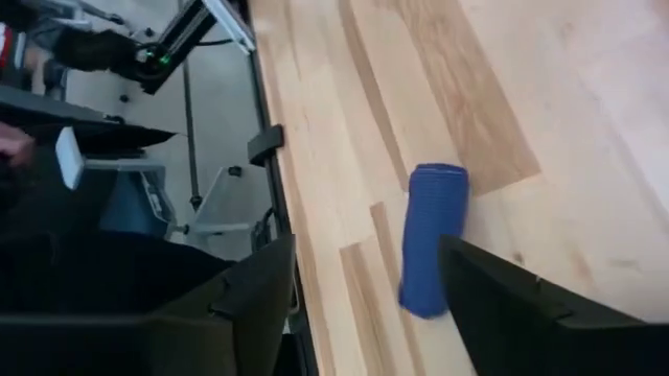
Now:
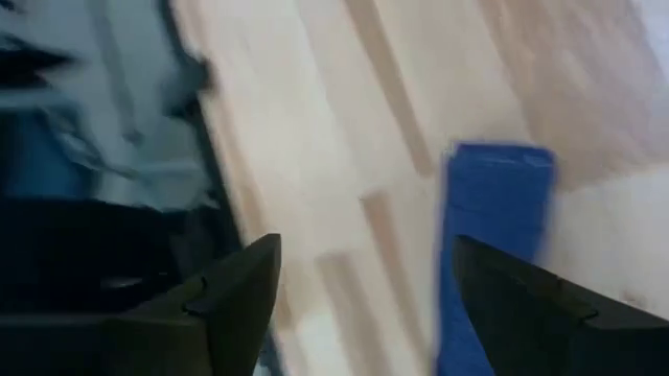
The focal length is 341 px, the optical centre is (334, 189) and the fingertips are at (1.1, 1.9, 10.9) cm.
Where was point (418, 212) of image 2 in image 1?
[401, 213]
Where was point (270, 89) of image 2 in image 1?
[319, 143]
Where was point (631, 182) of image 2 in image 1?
[511, 189]
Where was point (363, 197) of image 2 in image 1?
[371, 206]
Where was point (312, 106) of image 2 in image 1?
[343, 153]
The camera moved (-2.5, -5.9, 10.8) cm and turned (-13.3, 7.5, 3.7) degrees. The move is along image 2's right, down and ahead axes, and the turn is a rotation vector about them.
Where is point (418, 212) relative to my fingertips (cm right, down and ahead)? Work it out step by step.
Match in image 1: (401, 213)
Lens distortion: small
Without the rotation = (401, 213) rotated by (13.3, -7.5, -3.7) degrees = (355, 131)
Parallax in y = 131 − 212 = -81 px
Pixels from centre = 131 − 189 = -58 px
Depth = (focal length × move down − pixels from centre × move ahead) / parallax = (341 × (-5.9) − (-58) × 10.8) / (-81) = (-2011.9 − (-626.4)) / (-81) = -1385.5 / (-81) = 17.1 cm
Right of the camera = (x − centre x) × depth / focal length = (418 − 334) × 17.1 / 341 = 4.2 cm
Down from the camera = (y − centre y) × depth / focal length = (212 − 189) × 17.1 / 341 = 1.2 cm
Offset = (right, down, depth) − fingertips = (4.2, 1.2, 17.1) − (1.1, 1.9, 10.9) = (3.1, -0.7, 6.2) cm
Would closing now pinch that exact spot? no
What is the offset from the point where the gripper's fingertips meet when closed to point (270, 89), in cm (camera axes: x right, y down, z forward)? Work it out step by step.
Match in image 1: (319, 143)
Lens distortion: small
Without the rotation = (319, 143) rotated by (13.3, -7.5, -3.7) degrees = (265, 59)
Parallax in y = 59 − 89 = -30 px
Pixels from centre = 59 − 189 = -130 px
Depth = (focal length × move down − pixels from centre × move ahead) / parallax = (341 × (-5.9) − (-130) × 10.8) / (-30) = (-2011.9 − (-1404)) / (-30) = -607.9 / (-30) = 20.3 cm
Right of the camera = (x − centre x) × depth / focal length = (270 − 334) × 20.3 / 341 = -3.8 cm
Down from the camera = (y − centre y) × depth / focal length = (89 − 189) × 20.3 / 341 = -6.0 cm
Offset = (right, down, depth) − fingertips = (-3.8, -6.0, 20.3) − (1.1, 1.9, 10.9) = (-4.9, -7.9, 9.4) cm
Would closing now pinch that exact spot? no
